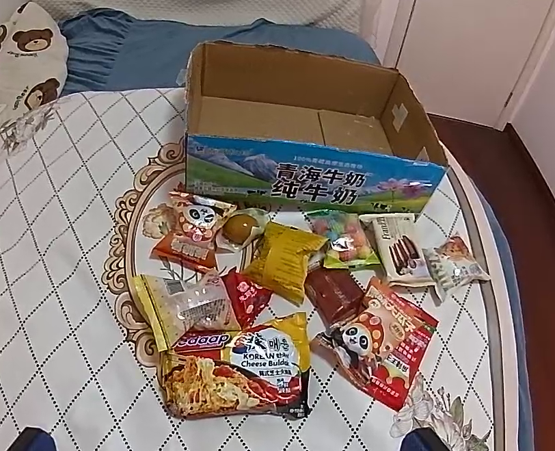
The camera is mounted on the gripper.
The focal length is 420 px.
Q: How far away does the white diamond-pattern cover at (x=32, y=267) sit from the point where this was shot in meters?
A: Roughly 0.394 m.
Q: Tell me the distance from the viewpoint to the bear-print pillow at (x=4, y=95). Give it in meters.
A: Roughly 1.086 m.
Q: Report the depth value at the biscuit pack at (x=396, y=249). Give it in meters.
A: Roughly 0.436 m.
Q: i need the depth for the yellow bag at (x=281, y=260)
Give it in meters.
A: Roughly 0.400 m.
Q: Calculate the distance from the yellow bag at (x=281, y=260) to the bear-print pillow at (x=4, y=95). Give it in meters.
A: Roughly 1.193 m.
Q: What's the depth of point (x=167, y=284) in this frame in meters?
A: Roughly 0.379 m.
